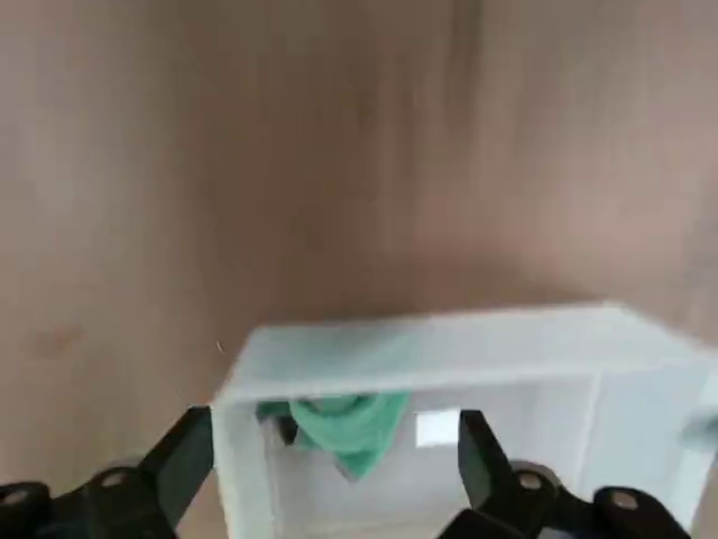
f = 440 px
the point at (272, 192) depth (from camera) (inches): 12
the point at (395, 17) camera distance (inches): 10
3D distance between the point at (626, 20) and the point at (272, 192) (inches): 10
